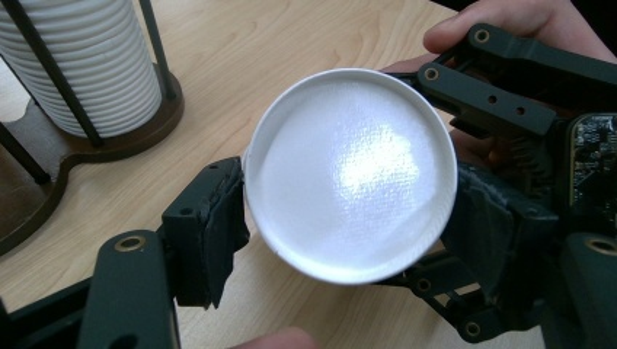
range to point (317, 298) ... 17.9 centimetres
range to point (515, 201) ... 7.4 centimetres
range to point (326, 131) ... 9.3 centimetres
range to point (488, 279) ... 7.6 centimetres
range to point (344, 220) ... 8.9 centimetres
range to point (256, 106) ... 26.9 centimetres
